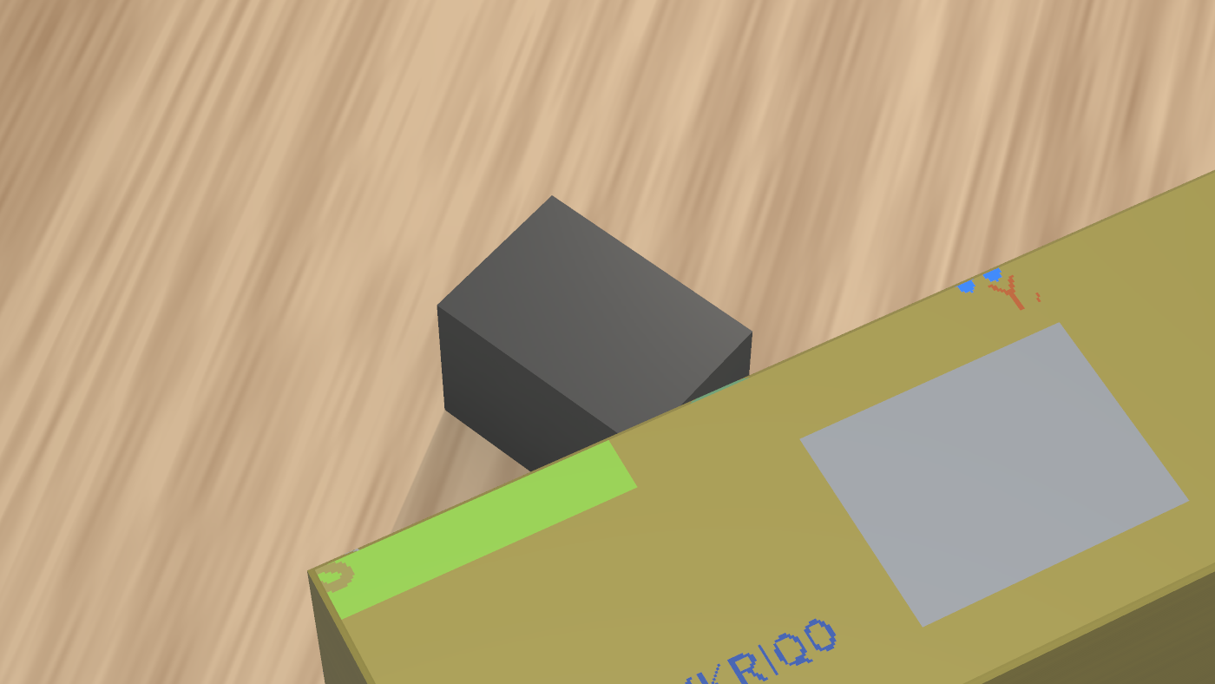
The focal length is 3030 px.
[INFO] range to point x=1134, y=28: 0.789m
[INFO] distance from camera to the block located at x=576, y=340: 0.681m
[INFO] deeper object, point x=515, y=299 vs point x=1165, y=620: Point x=515, y=299
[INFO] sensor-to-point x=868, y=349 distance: 0.410m
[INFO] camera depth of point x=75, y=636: 0.689m
